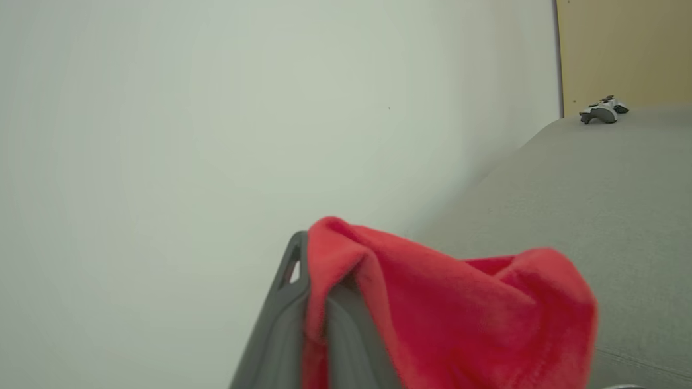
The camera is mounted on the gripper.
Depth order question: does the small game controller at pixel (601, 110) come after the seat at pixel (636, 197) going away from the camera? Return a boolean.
true
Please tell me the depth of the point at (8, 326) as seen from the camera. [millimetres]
439
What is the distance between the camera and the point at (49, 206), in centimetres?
47.7
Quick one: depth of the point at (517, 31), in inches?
57.9
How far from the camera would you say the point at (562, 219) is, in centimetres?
61.4
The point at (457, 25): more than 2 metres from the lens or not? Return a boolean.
false
